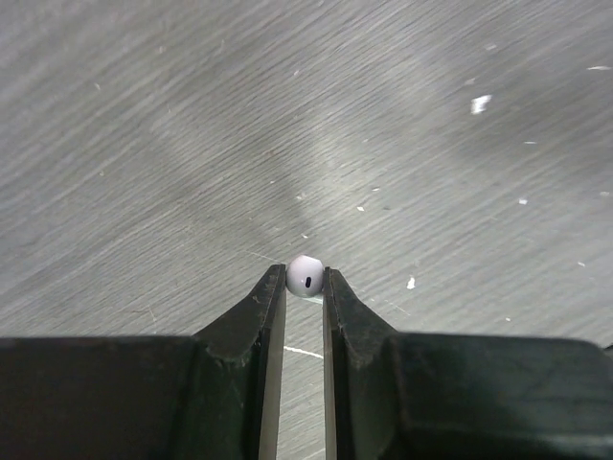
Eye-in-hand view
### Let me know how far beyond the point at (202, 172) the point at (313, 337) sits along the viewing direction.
~1.4 in

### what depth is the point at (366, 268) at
~8.7 in

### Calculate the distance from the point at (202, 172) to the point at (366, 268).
~4.2 in

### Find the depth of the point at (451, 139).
~7.9 in

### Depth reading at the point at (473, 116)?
~7.8 in

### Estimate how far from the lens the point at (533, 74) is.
~7.6 in

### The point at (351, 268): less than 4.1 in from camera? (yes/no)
no

